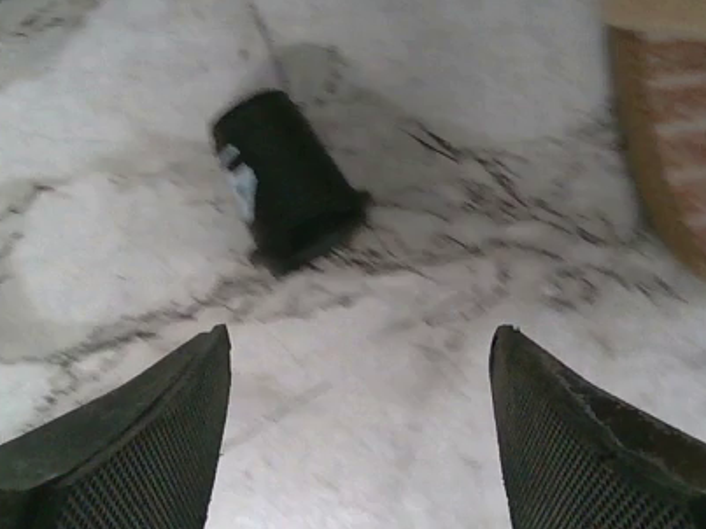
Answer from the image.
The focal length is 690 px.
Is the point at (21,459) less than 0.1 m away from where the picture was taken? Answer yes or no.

Yes

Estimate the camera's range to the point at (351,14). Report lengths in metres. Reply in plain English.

I'd say 0.198 m.

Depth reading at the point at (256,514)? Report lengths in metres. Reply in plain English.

Around 0.212 m.

